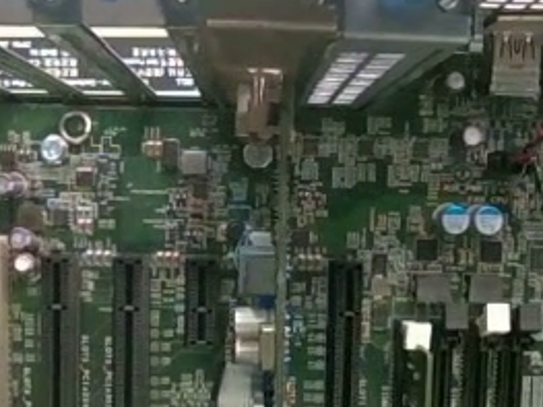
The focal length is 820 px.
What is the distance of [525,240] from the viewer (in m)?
0.236

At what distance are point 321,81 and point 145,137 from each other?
0.073m

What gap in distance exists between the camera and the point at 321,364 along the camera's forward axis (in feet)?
0.769

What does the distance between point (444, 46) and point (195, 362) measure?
135mm

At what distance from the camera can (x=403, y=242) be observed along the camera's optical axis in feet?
0.773

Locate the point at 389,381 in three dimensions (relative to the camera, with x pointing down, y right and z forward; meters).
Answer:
(0.052, 0.034, 0.235)

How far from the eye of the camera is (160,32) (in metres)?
0.136

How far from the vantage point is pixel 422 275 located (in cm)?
23.4

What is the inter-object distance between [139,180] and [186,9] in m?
0.114

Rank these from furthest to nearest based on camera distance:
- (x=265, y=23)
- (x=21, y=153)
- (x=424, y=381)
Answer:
(x=21, y=153) > (x=424, y=381) > (x=265, y=23)

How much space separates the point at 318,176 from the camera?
0.772ft

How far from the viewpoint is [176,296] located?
0.234 meters

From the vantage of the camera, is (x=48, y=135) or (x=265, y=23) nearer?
(x=265, y=23)

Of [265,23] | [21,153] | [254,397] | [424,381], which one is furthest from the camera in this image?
[21,153]

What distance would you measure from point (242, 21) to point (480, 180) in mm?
134

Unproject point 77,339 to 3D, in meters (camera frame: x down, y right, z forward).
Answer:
(0.039, -0.056, 0.231)

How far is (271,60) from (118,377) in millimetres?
121

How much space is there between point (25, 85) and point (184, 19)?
0.306 feet

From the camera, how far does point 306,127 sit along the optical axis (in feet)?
0.772

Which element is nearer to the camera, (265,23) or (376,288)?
(265,23)

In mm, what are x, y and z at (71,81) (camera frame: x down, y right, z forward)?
(-30, -50, 202)

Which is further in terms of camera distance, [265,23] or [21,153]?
[21,153]

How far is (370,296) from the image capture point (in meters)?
0.235
